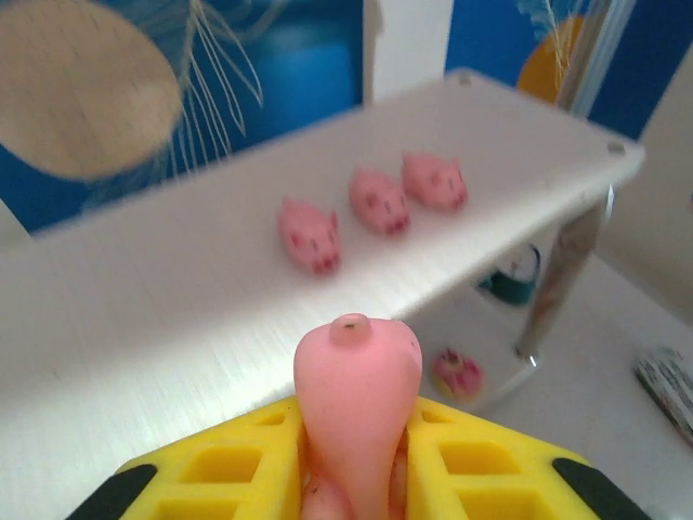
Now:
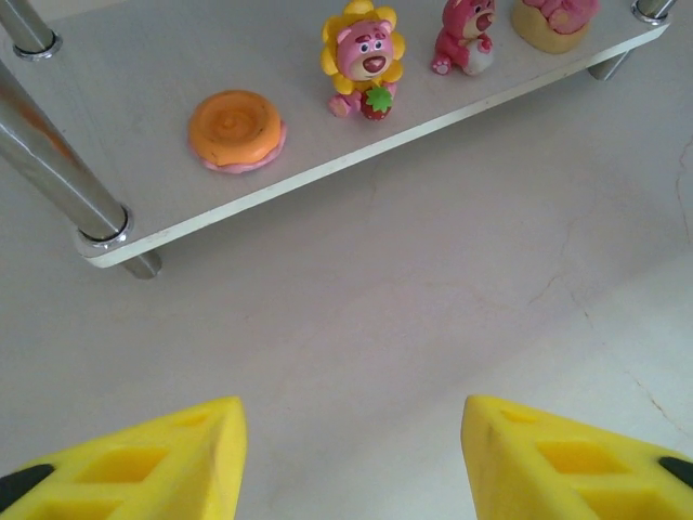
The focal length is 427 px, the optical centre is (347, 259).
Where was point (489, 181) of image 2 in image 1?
hidden
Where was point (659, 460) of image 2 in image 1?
on the gripper
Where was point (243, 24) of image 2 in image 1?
hidden
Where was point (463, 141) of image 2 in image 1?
hidden
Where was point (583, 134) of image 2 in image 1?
hidden
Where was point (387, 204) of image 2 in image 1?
out of view
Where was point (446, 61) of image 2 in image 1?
hidden
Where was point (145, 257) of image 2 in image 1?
out of view
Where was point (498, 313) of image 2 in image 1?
out of view
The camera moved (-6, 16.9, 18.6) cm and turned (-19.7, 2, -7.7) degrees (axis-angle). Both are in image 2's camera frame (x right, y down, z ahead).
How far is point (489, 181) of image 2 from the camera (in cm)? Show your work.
Match in image 1: hidden, so can't triangulate
Depth by eye ≈ 36.1 cm
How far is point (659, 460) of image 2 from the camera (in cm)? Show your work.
Match in image 1: it moves with the camera, so can't triangulate
Depth by eye ≈ 6.3 cm
